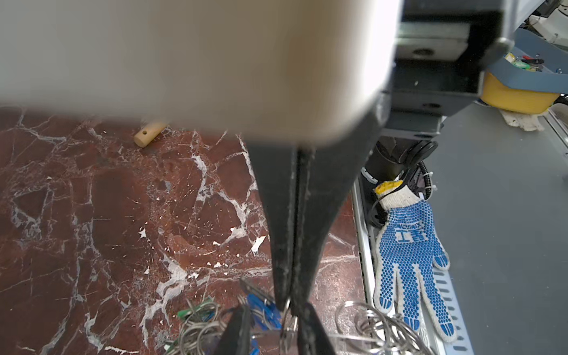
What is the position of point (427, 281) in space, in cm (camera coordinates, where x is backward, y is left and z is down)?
(-39.6, -19.8, 13.4)

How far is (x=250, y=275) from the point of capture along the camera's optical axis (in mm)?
369

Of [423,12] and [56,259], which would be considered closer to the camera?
[423,12]

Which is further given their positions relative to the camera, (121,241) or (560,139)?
(560,139)

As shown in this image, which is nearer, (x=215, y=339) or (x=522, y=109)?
(x=215, y=339)

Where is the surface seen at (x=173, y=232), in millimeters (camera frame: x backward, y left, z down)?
(-379, 155, 71)

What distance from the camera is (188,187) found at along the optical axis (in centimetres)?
42.1

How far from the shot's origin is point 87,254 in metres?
0.343

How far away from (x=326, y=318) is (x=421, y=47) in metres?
0.342

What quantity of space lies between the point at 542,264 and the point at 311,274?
0.553 meters

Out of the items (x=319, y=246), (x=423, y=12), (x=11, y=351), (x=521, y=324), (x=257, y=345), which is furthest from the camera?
(x=521, y=324)

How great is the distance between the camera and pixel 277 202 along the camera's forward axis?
92 mm

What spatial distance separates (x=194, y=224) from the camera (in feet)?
1.282

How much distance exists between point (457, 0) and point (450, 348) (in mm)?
416

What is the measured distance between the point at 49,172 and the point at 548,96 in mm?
963

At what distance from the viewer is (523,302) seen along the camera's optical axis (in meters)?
0.419

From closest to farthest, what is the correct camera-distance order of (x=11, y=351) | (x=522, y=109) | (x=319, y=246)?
(x=319, y=246), (x=11, y=351), (x=522, y=109)

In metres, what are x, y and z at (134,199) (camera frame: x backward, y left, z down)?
(-0.394, 0.219, 0.029)

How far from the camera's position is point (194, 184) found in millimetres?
425

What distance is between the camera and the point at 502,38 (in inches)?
2.75

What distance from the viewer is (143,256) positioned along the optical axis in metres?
0.355

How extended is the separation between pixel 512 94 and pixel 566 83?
84mm

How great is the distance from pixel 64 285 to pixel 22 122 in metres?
0.285
